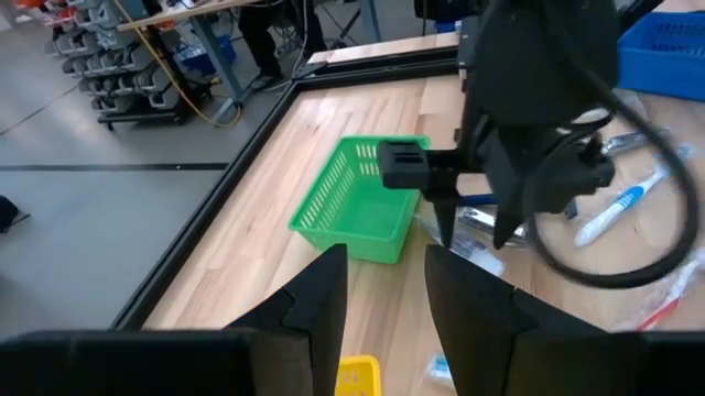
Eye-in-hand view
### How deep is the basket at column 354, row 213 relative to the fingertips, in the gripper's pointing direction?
29.4 cm.

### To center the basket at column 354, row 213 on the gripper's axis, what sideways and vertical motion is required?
Left: 1.3 cm; down: 10.2 cm.

